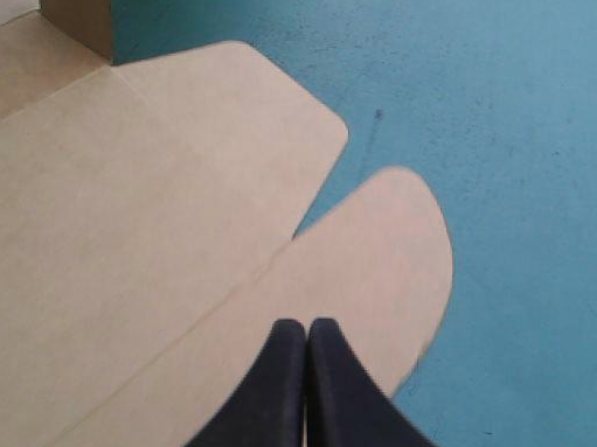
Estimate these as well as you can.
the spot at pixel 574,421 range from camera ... 31.3 centimetres
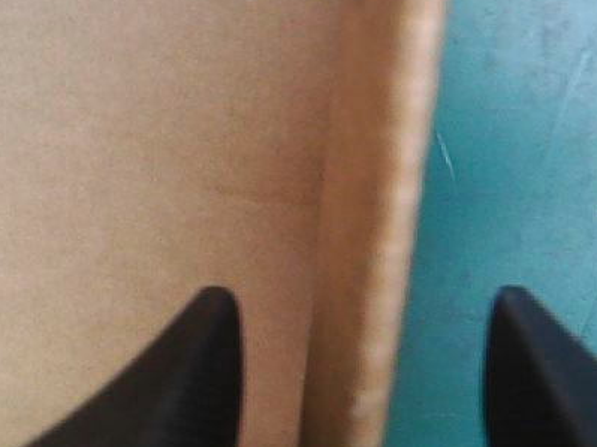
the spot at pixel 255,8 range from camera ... 15.8 centimetres
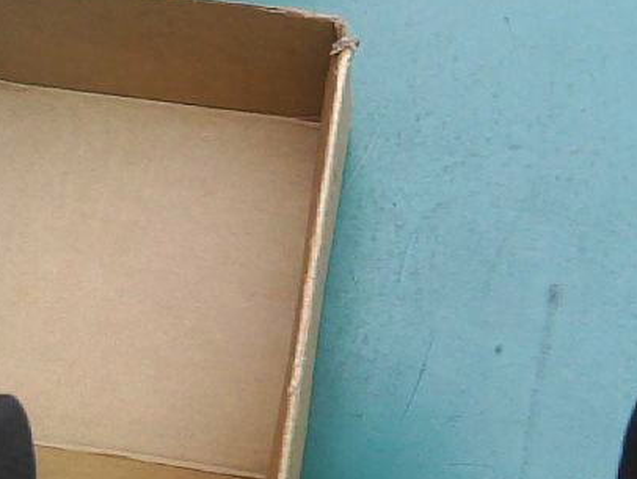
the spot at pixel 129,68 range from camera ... 36.5 centimetres
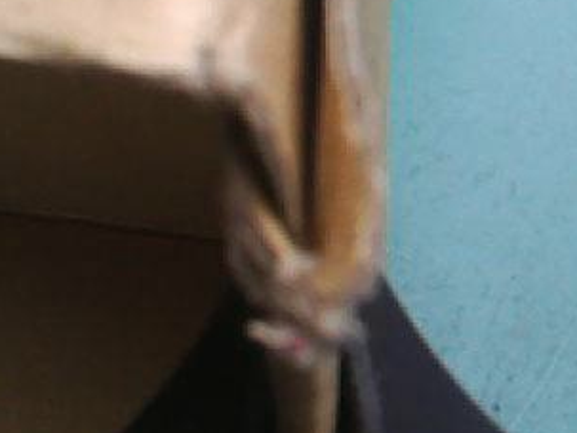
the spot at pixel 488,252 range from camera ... 30.3 centimetres
